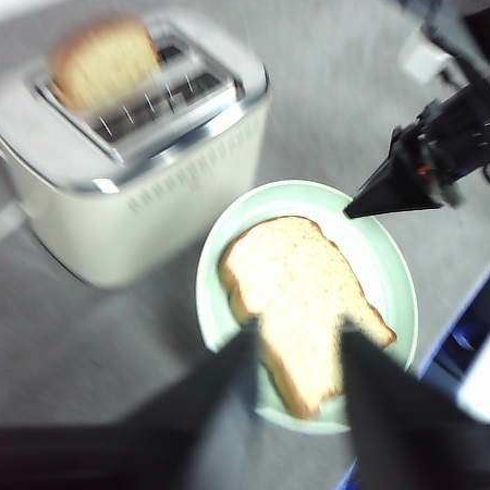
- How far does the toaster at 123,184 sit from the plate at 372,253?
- roughly 23.3 centimetres
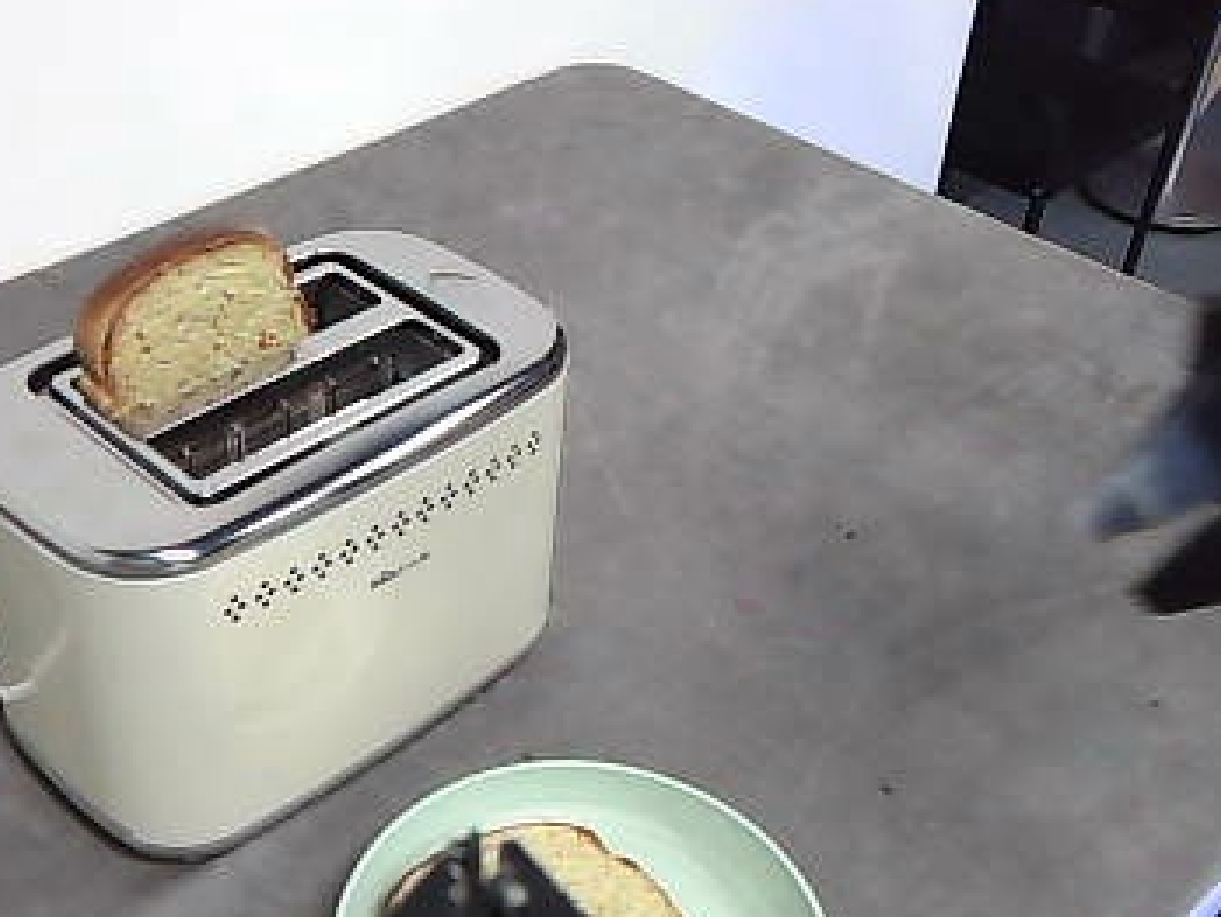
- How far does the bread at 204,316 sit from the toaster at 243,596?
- roughly 12.7 centimetres
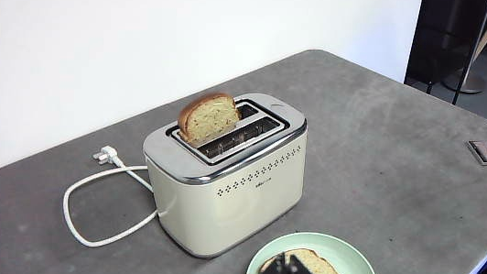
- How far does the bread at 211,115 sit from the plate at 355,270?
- roughly 33.0 centimetres
